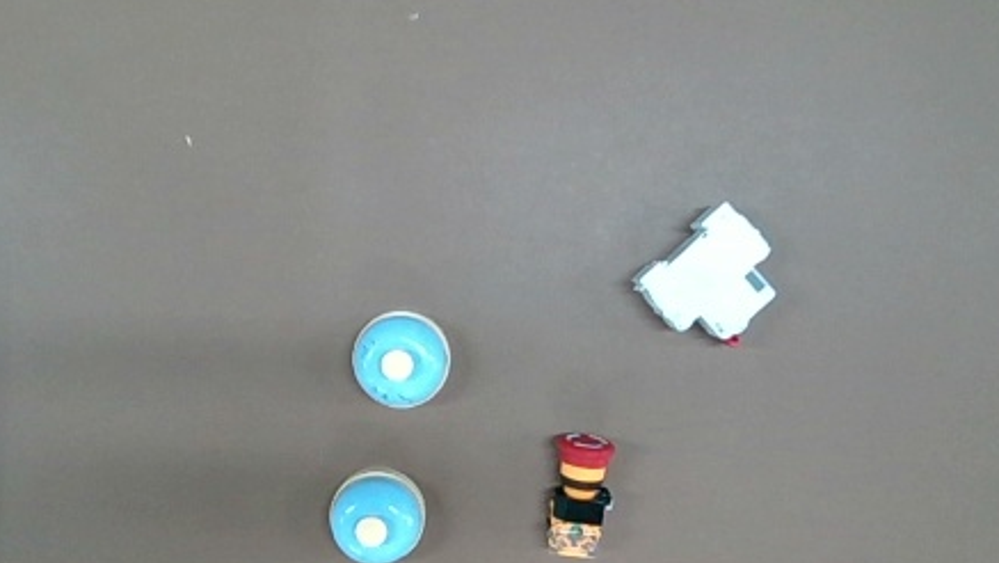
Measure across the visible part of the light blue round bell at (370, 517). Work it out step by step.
Real size ≈ 6.0 cm
Opposite edges: (330, 517), (424, 517)
Apparent size = 424 - 330 = 94 px
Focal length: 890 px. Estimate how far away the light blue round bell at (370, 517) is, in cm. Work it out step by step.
Distance from the camera = focal length * real size / apparent size = 890 * 6.0 / 94 = 56.8 cm
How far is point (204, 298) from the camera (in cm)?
58.7
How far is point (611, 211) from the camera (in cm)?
58.2
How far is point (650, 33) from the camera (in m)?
0.569
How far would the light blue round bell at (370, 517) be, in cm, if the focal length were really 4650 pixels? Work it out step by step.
Distance from the camera = focal length * real size / apparent size = 4650 * 6.0 / 94 = 296.8 cm
